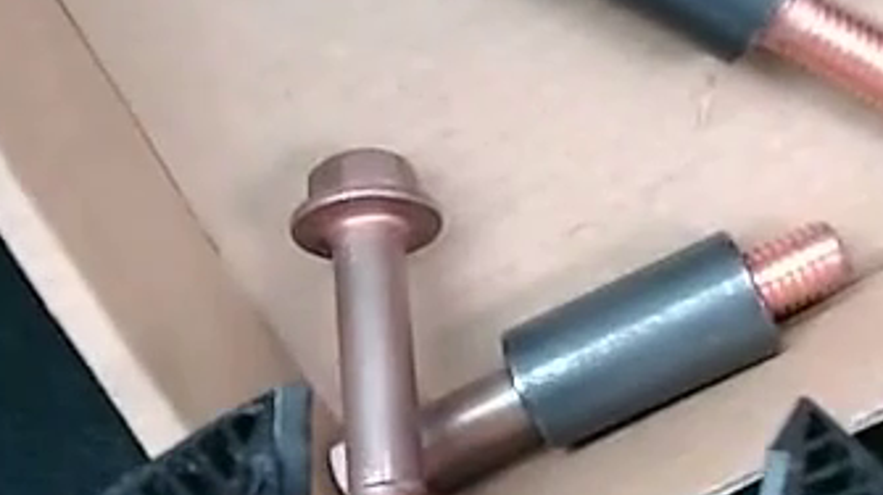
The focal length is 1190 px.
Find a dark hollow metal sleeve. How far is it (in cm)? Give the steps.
Location: (681, 322)
Edge pixels: (522, 396), (754, 290)
Apparent span = √((754 - 522)² + (396 - 290)²) = 255 px
True span ≈ 3.7 cm
Depth = focal length · true span / apparent span = 1190 · 3.7 / 255 = 17.3 cm
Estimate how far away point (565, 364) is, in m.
0.176
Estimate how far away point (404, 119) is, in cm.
18.4
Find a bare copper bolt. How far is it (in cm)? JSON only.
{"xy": [365, 214], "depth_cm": 16.6}
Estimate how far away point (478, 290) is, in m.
0.188
